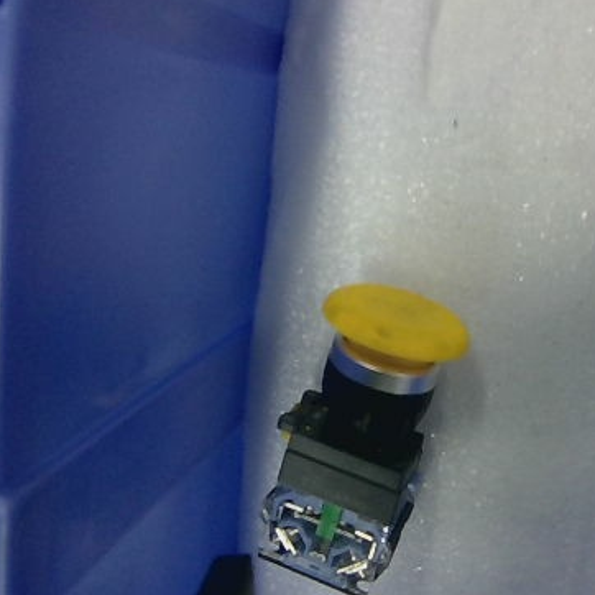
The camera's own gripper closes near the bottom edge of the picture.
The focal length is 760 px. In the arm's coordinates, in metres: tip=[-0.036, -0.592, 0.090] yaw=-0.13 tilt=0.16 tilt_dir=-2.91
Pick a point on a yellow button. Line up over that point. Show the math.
Yellow button: pixel (401, 324)
Going straight down, the gripper lands at: (462, 471)
Error right in the picture ≈ -0.014 m
Error up in the picture ≈ 0.048 m
Picture right, in the arm's axes = (cos(yaw), sin(yaw)) = (cos(-0.13), sin(-0.13)) = (0.992, -0.130)
Picture up, in the arm's axes = (-sin(yaw), cos(yaw)) = (0.130, 0.992)
Move = error right × picture right + error up × picture up = -0.014 × (0.992, -0.130) + 0.048 × (0.130, 0.992) = (-0.008, 0.049) m
Target = tip + move = (-0.036, -0.592) + (-0.008, 0.049) = (-0.044, -0.543) m
Distance to move = √((-0.008)² + 0.049²) = 0.050 m
Lined up already (within 0.02 m)? 0.050 ≥ 0.02, so no
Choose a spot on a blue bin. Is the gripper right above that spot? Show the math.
Blue bin: pixel (112, 43)
Going straight down, the gripper lands at: (462, 471)
Error right in the picture ≈ -0.055 m
Error up in the picture ≈ 0.108 m
Picture right, in the arm's axes = (cos(yaw), sin(yaw)) = (cos(-0.13), sin(-0.13)) = (0.992, -0.130)
Picture up, in the arm's axes = (-sin(yaw), cos(yaw)) = (0.130, 0.992)
Move = error right × picture right + error up × picture up = -0.055 × (0.992, -0.130) + 0.108 × (0.130, 0.992) = (-0.041, 0.114) m
Target = tip + move = (-0.036, -0.592) + (-0.041, 0.114) = (-0.077, -0.478) m
Distance to move = √((-0.041)² + 0.114²) = 0.121 m
Lined up (within 0.02 m)? 0.121 ≥ 0.02, so no
